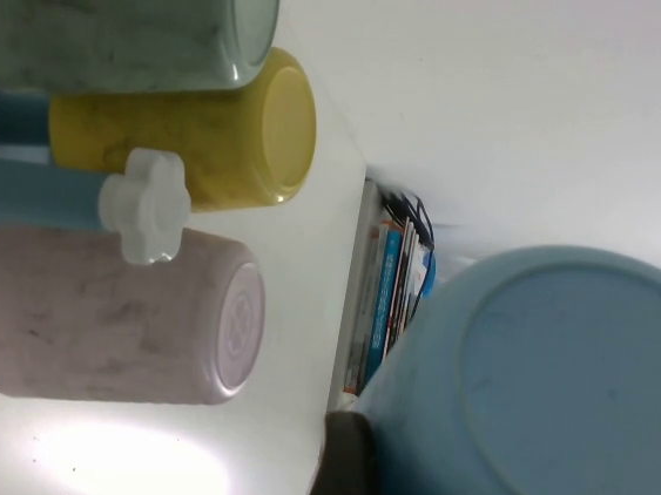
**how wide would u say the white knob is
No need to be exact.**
3 centimetres

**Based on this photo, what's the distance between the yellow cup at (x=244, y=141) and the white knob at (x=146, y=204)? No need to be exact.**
7 centimetres

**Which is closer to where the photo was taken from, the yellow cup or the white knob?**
the white knob

